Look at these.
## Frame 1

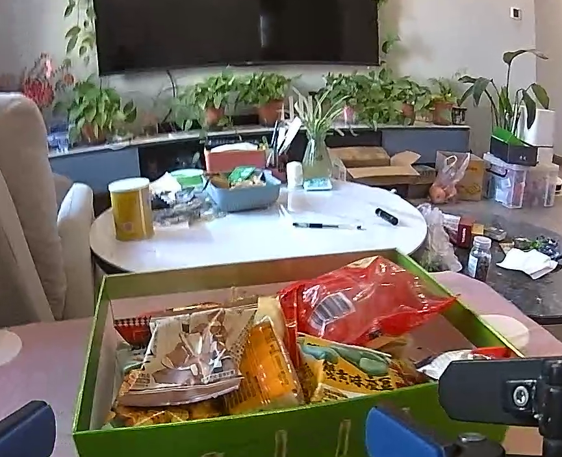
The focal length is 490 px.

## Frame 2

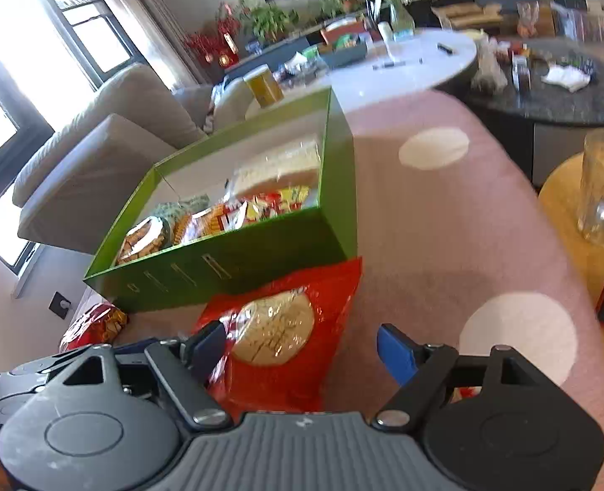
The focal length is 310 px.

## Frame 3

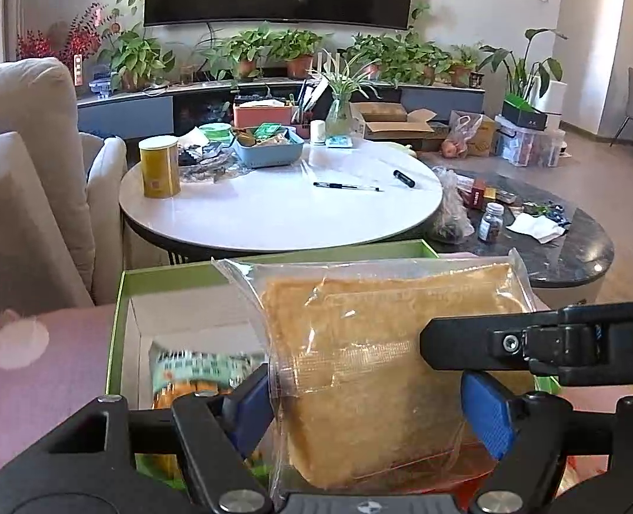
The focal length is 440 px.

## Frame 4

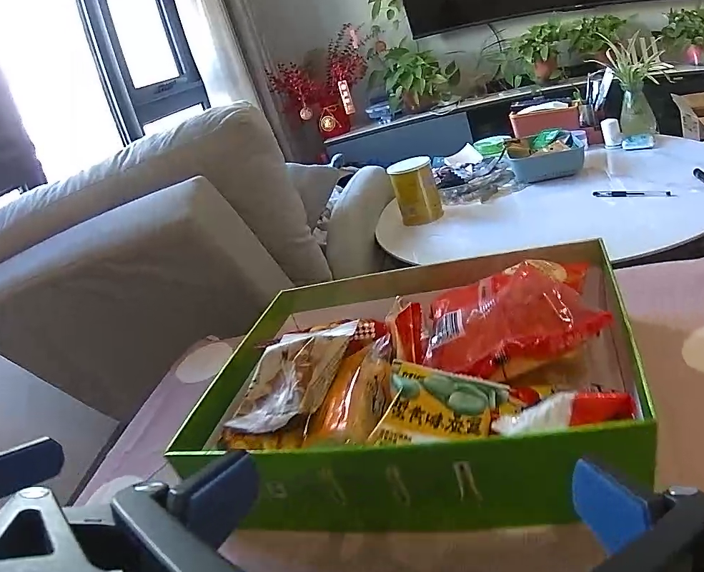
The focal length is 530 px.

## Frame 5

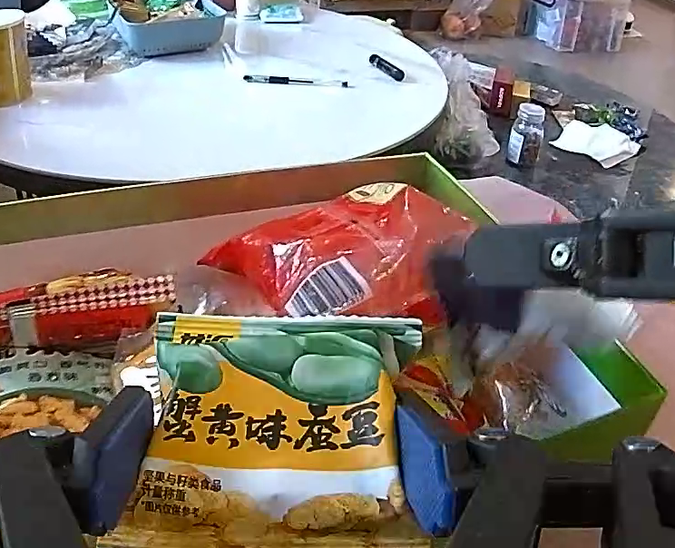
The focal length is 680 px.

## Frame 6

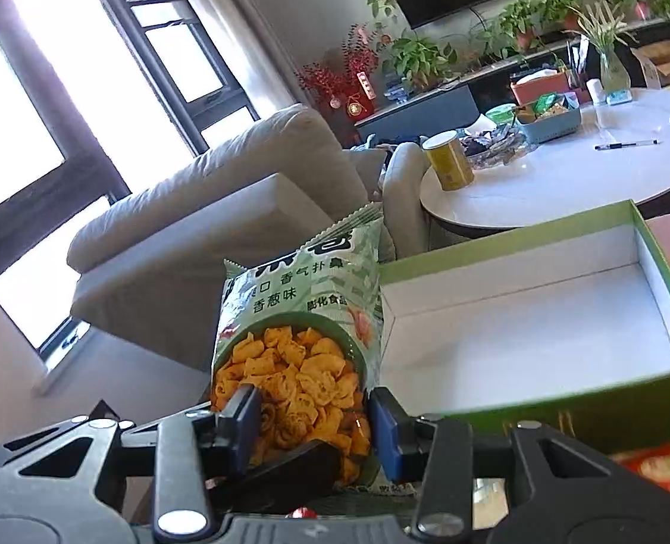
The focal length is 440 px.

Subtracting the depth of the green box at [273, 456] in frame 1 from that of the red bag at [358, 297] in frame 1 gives 84 mm.
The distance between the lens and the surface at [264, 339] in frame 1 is 295 mm.
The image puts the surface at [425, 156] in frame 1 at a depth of 2780 mm.
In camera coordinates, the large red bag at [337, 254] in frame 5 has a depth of 269 mm.
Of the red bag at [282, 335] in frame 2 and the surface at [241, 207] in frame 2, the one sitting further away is the surface at [241, 207] in frame 2.
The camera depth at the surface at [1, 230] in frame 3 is 373 mm.
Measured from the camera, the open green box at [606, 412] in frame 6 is 202 mm away.
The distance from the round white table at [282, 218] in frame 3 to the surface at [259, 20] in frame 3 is 1889 mm.
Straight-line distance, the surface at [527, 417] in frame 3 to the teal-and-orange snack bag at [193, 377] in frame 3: 228 mm.
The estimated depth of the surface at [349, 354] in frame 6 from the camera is 145 mm.
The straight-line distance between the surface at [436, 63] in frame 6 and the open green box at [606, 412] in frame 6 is 2264 mm.
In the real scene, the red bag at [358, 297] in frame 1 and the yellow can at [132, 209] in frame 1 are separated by 719 mm, point to point.
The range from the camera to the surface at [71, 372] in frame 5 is 249 mm.
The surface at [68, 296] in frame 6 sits 1183 mm from the camera.
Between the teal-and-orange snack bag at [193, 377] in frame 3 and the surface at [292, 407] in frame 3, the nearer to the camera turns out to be the surface at [292, 407] in frame 3.
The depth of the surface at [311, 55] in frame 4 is 2435 mm.
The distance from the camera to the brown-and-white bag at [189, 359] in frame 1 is 275 mm.
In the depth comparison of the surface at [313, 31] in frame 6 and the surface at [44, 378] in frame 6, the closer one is the surface at [44, 378] in frame 6.
